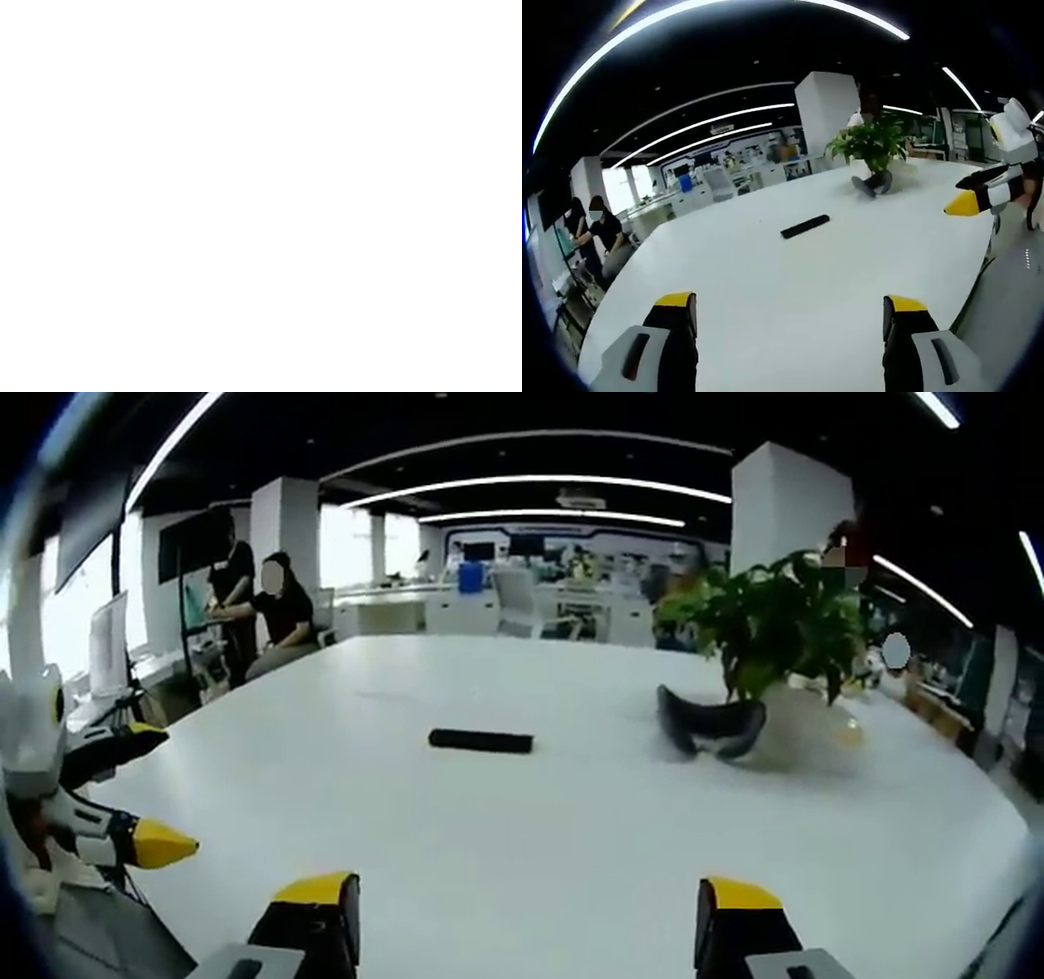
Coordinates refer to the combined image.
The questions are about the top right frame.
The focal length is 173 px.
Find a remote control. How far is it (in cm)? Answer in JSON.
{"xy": [805, 227], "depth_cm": 48.0}
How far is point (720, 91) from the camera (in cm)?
268.0
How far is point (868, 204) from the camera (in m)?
0.55
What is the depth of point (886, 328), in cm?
6.8
